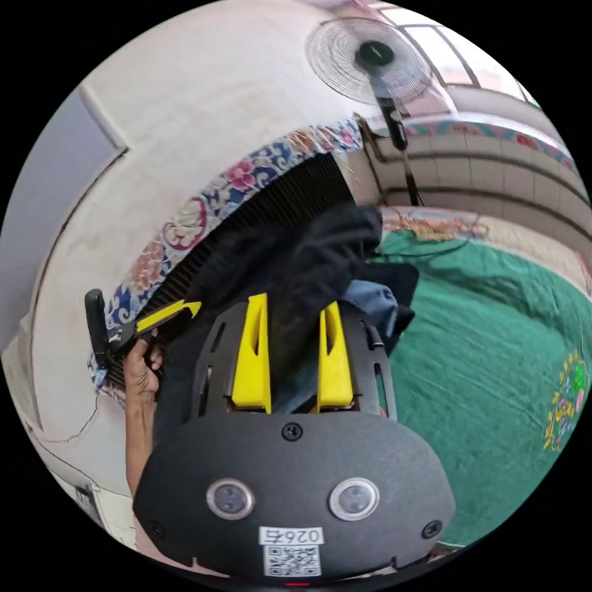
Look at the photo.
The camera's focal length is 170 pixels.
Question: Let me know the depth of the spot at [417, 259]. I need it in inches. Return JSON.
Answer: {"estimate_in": 38.5}

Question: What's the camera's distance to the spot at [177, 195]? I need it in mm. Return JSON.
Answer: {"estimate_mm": 918}

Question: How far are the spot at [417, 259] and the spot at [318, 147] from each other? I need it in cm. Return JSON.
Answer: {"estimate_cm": 125.2}

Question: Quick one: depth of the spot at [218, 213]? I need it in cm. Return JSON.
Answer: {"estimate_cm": 97.6}

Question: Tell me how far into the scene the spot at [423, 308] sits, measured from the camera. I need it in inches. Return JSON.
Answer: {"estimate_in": 31.5}

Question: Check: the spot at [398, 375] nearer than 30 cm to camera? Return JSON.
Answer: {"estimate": false}

